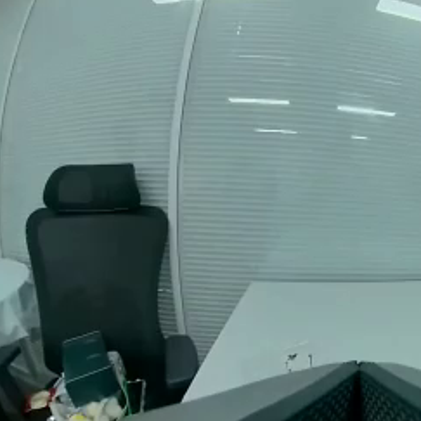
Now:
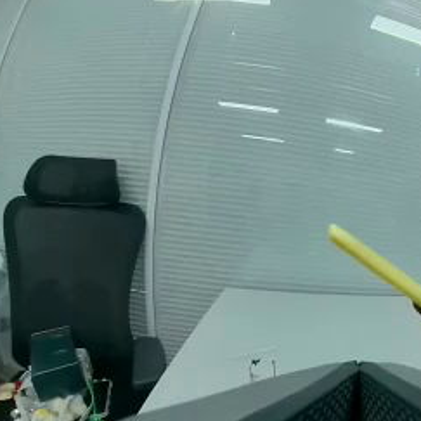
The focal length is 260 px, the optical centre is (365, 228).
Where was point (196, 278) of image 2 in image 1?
[222, 274]
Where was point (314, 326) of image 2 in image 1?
[343, 315]
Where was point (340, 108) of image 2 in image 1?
[352, 94]
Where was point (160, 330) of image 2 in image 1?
[190, 327]
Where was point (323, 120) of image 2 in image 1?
[335, 108]
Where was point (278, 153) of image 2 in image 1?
[294, 144]
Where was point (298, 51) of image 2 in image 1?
[306, 39]
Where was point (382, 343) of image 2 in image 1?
[412, 329]
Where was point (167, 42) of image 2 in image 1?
[172, 43]
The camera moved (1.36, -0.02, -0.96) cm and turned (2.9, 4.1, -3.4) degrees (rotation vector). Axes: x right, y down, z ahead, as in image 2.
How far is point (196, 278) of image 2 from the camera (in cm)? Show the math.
Match in image 1: (222, 274)
Lens distortion: too large to triangulate
Estimated depth: about 84.5 cm
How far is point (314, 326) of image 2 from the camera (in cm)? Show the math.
Match in image 1: (343, 315)
Lens distortion: too large to triangulate
Estimated depth: about 66.7 cm
